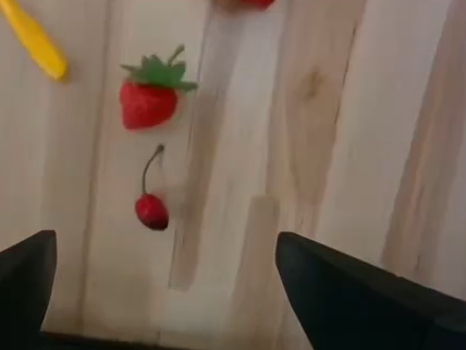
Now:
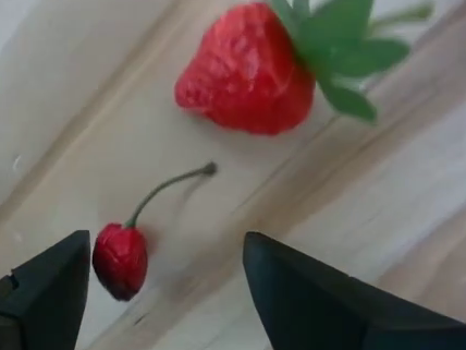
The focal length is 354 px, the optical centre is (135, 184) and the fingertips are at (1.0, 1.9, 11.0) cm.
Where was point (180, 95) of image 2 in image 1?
[125, 126]
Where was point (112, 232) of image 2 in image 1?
[138, 203]
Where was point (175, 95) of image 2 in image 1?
[124, 127]
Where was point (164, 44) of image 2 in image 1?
[107, 111]
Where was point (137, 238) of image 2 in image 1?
[152, 198]
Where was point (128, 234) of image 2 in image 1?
[145, 195]
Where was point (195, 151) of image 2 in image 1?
[148, 144]
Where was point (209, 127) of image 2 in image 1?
[146, 130]
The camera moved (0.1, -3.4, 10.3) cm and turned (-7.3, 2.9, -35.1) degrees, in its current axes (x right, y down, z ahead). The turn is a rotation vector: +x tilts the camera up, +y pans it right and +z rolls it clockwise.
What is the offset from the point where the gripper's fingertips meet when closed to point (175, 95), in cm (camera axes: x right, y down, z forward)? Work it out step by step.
In image 1: (124, 127)
Lens distortion: small
Without the rotation = (124, 127) rotated by (7.3, -2.9, 35.1) degrees = (156, 81)
Parallax in x = 156 - 175 = -19 px
Pixels from centre = 156 - 135 = 21 px
Depth = (focal length × move right - pixels from centre × move ahead) / parallax = (354 × 0.1 - 21 × 10.3) / (-19) = (35.4 - 216.3) / (-19) = -180.9 / (-19) = 9.5 cm
Right of the camera = (x - centre x) × depth / focal length = (175 - 135) × 9.5 / 354 = 1.1 cm
Down from the camera = (y - centre y) × depth / focal length = (95 - 184) × 9.5 / 354 = -2.4 cm
From the fingertips = (right, down, depth) - fingertips = (1.1, -2.4, 9.5) - (1.0, 1.9, 11.0) = (0.1, -4.3, -1.5) cm
Between the fingers? no
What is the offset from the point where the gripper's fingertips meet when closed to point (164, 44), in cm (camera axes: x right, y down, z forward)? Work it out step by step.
In image 1: (107, 111)
Lens distortion: small
Without the rotation = (107, 111) rotated by (7.3, -2.9, 35.1) degrees = (151, 57)
Parallax in x = 151 - 164 = -13 px
Pixels from centre = 151 - 135 = 16 px
Depth = (focal length × move right - pixels from centre × move ahead) / parallax = (354 × 0.1 - 16 × 10.3) / (-13) = (35.4 - 164.8) / (-13) = -129.4 / (-13) = 10.0 cm
Right of the camera = (x - centre x) × depth / focal length = (164 - 135) × 10.0 / 354 = 0.8 cm
Down from the camera = (y - centre y) × depth / focal length = (44 - 184) × 10.0 / 354 = -4.0 cm
From the fingertips = (right, down, depth) - fingertips = (0.8, -4.0, 10.0) - (1.0, 1.9, 11.0) = (-0.2, -5.9, -1.0) cm
Between the fingers? no
